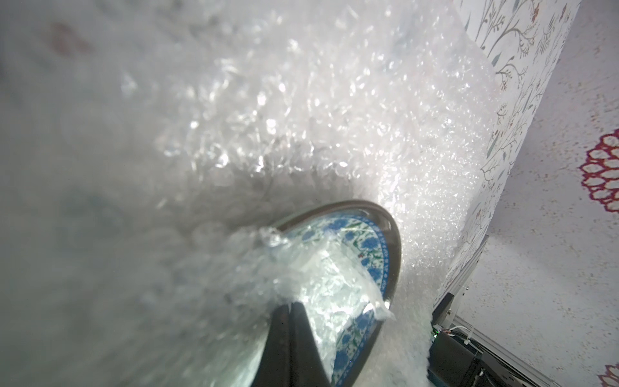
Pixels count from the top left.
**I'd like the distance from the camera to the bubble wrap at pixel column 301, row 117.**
7.2 cm

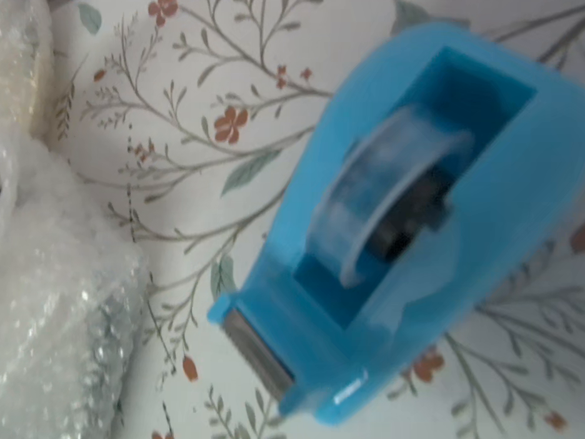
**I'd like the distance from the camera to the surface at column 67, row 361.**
15.2 cm

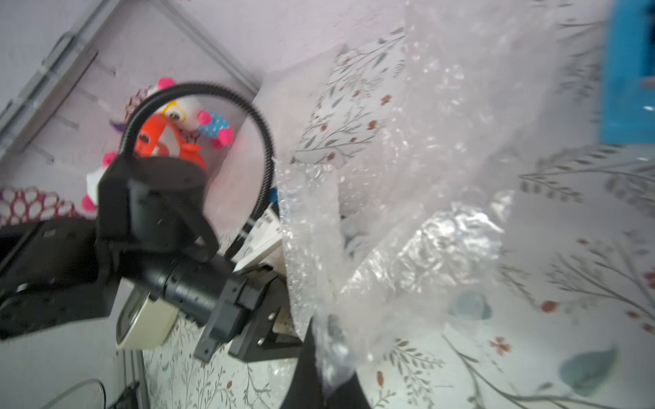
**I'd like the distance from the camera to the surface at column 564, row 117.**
18.1 cm

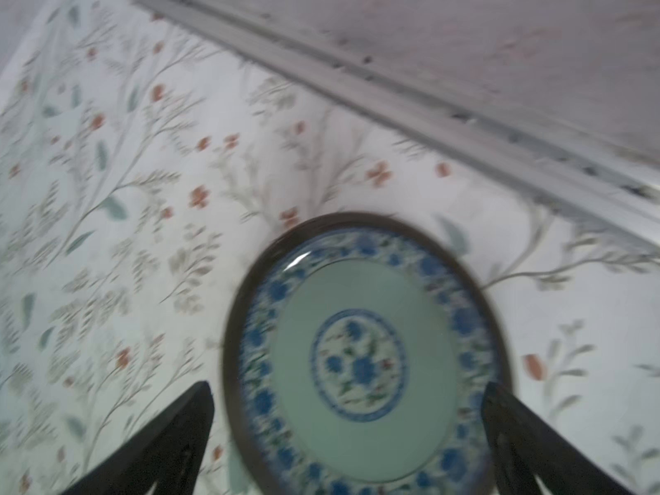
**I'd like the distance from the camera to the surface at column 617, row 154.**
12.1 cm

